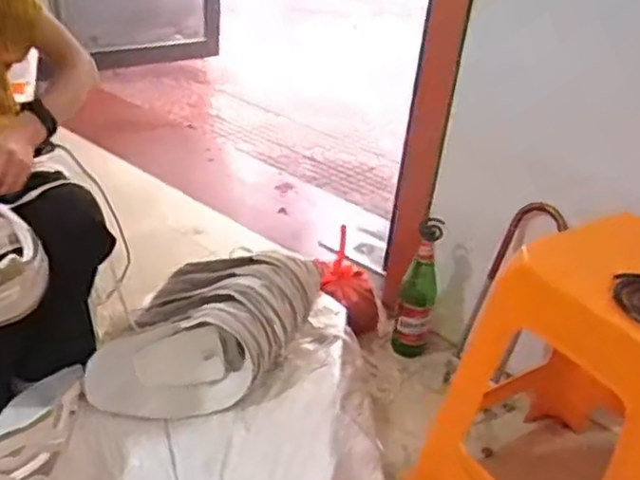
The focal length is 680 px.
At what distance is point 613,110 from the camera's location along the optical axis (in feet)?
5.588

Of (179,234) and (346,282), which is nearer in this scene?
(346,282)

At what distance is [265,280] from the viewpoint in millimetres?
1156

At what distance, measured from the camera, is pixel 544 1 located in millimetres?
1676

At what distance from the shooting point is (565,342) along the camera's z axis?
808mm

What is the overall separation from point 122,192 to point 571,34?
1.173m

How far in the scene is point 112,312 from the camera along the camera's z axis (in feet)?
4.357

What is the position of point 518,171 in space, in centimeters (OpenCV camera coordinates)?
(62.8, -21.7, 213.9)

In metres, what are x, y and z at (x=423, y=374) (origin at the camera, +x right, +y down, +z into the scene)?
(0.215, 0.280, 1.415)

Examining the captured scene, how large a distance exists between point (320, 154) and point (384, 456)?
4.949 feet

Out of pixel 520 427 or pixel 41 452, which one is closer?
pixel 41 452

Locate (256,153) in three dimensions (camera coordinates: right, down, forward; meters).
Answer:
(-0.226, -0.312, 2.430)

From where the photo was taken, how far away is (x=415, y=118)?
4.513 ft

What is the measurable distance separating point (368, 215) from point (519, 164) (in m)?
0.509

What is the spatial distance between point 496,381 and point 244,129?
1.624m

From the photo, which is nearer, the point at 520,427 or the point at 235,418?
the point at 235,418

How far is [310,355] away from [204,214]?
586 millimetres

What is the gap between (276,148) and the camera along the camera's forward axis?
2453 mm

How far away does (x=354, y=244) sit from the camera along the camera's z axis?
6.074 ft

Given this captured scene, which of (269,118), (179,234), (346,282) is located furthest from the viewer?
(269,118)

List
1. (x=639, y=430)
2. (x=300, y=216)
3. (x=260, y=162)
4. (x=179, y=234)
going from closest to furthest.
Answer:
(x=639, y=430)
(x=179, y=234)
(x=300, y=216)
(x=260, y=162)

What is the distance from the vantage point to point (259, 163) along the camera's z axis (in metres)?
2.383

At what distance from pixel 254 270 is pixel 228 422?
25.2cm
